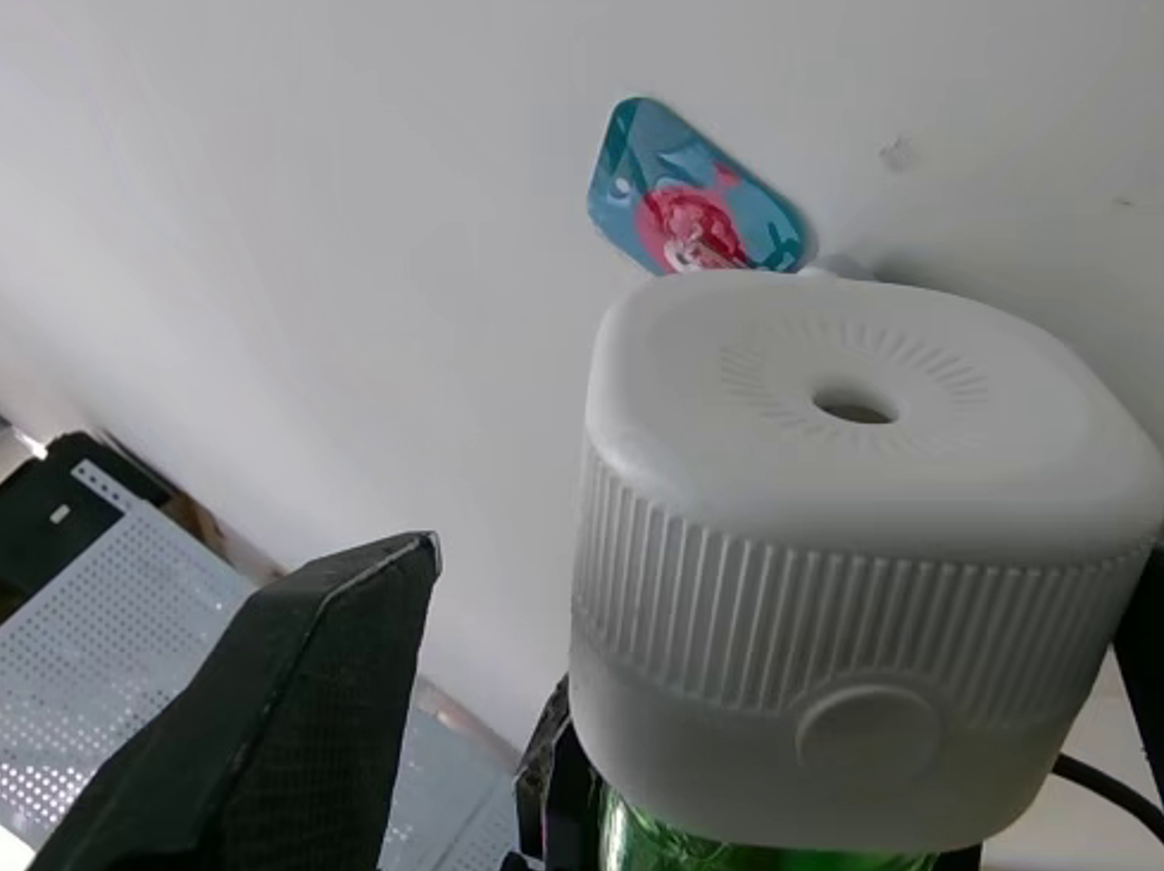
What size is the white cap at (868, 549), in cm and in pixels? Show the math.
Physical size ≈ 6.4 cm
Opposite edges: (842, 849), (891, 287)
Size in pixels = √((891 - 842)² + (849 - 287)²) = 564 px
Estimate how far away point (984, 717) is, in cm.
8.1
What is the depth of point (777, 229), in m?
0.275
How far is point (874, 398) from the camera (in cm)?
8.9
